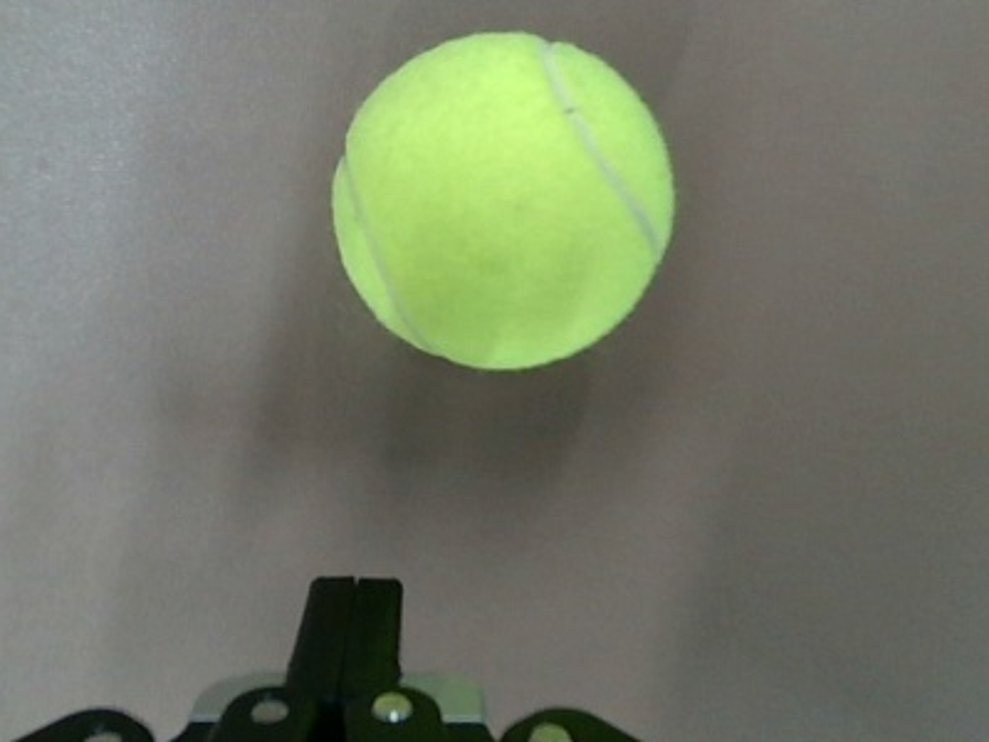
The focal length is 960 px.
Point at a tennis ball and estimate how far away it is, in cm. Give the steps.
Pixel: (500, 179)
Edge pixels: (344, 151), (663, 250)
Apparent size = √((663 − 344)² + (250 − 151)²) = 334 px
True size ≈ 5.6 cm
Depth = focal length × true size / apparent size = 960 × 5.6 / 334 = 16.1 cm
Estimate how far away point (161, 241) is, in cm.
19.3
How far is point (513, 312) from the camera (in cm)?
15.8
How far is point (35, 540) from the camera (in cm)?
19.8
